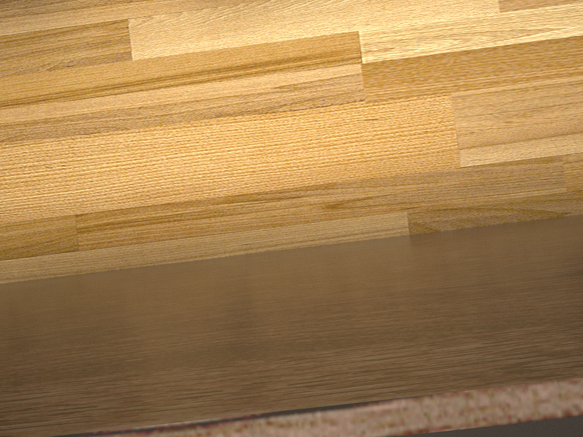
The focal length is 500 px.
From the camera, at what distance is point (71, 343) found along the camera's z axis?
1.62 feet

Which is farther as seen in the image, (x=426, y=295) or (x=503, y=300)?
(x=426, y=295)

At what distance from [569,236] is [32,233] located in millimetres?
1197

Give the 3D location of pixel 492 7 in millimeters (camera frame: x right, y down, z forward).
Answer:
(495, -470, 1244)

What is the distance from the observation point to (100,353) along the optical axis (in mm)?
442

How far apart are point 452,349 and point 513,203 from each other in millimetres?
1004

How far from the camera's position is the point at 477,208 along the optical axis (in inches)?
48.8

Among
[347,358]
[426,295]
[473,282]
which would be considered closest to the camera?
[347,358]

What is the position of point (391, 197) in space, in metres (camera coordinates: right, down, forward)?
(0.25, 0.00, 1.25)

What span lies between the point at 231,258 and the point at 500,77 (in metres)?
0.79

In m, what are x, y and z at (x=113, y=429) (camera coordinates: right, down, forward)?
(-0.10, 0.13, 0.27)

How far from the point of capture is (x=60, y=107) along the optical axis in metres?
1.27

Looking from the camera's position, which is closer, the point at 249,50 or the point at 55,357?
the point at 55,357

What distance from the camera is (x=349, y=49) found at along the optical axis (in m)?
1.25

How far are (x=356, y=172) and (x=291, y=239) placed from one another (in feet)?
0.76

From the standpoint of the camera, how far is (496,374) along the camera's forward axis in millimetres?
284

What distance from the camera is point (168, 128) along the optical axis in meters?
1.26

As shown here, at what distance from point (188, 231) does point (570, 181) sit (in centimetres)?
95

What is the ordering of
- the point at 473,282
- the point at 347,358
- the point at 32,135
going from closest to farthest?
the point at 347,358 < the point at 473,282 < the point at 32,135

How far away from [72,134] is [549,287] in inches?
45.2

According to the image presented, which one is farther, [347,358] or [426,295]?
[426,295]

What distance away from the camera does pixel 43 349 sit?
0.48 metres

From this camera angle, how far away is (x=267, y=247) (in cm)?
125
